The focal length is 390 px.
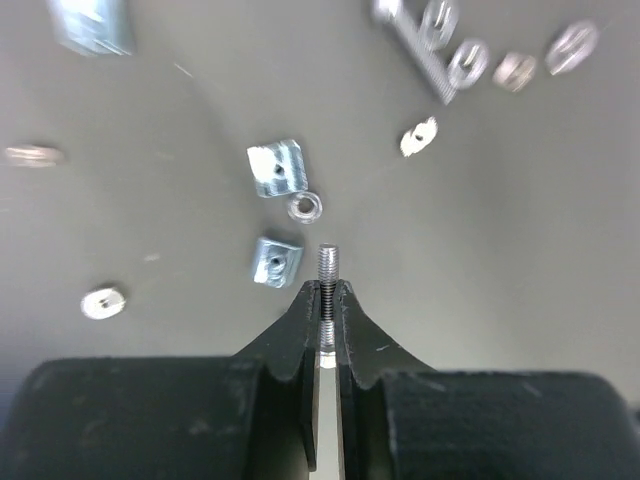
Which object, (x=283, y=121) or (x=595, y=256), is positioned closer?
(x=283, y=121)

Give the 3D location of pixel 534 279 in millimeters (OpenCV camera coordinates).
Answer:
(102, 19, 189)

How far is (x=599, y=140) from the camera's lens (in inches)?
6.75

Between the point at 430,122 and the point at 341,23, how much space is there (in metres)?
0.053

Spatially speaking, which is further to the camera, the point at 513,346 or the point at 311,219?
the point at 513,346

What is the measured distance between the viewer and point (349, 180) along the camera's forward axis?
0.558 feet

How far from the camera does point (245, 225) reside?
0.569ft

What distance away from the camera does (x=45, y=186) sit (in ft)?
0.538

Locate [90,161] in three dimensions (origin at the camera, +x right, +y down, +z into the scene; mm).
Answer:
(-98, -33, 162)

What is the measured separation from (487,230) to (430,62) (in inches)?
3.09

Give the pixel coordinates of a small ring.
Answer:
(304, 207)

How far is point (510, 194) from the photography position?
17.6 centimetres

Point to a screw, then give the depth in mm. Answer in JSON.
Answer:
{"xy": [327, 262], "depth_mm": 146}

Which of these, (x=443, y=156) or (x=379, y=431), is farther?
(x=443, y=156)

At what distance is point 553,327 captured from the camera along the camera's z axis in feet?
0.648

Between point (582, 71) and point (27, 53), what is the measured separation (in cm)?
22.4

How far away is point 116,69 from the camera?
15.3 cm

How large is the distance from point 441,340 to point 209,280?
0.117 metres

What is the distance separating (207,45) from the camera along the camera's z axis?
15.2 cm
